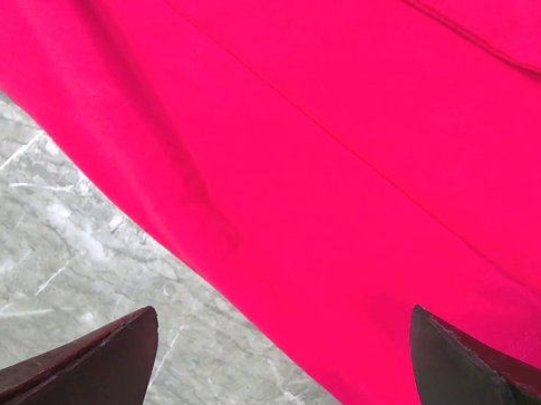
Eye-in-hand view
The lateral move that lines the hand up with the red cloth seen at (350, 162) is 3 cm to the right.
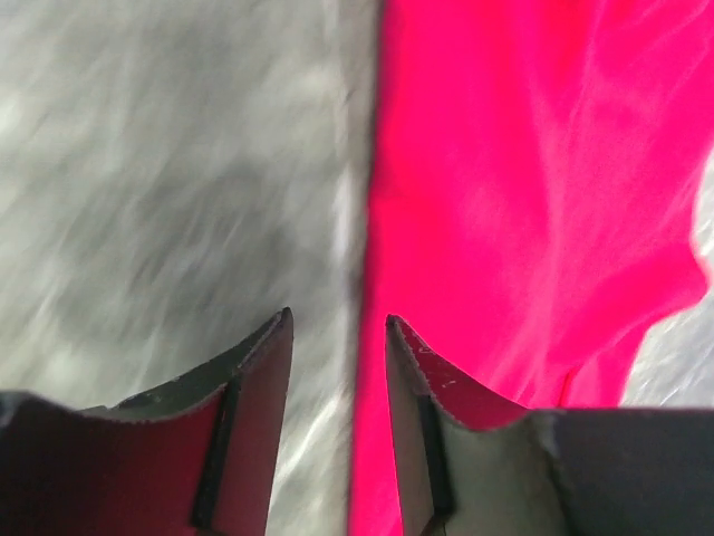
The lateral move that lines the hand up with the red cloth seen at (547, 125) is 8 cm to the right.
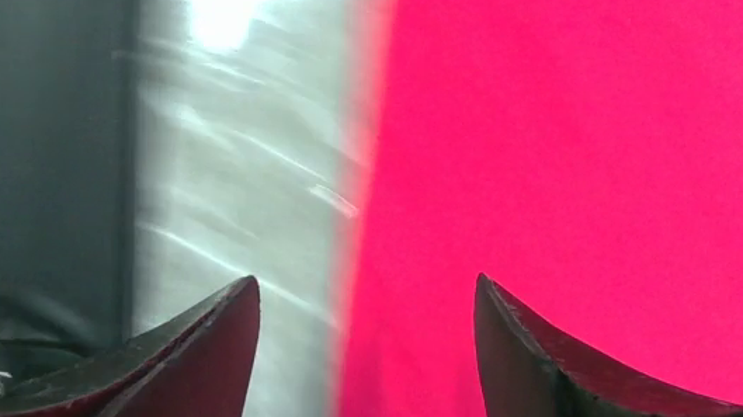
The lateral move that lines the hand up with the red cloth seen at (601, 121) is 10 cm to the right.
